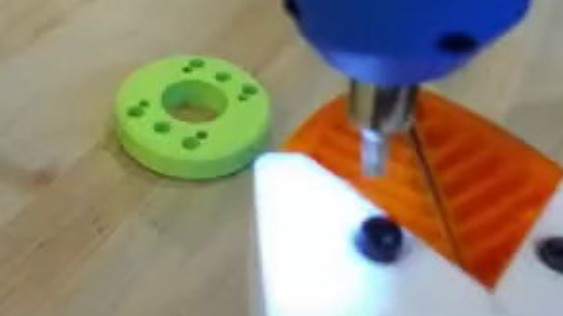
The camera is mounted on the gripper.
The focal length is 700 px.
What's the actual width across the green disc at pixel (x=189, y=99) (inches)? That'd be about 3.3 inches.
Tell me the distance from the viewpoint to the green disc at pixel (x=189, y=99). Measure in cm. Somewhere near 41.5 centimetres.
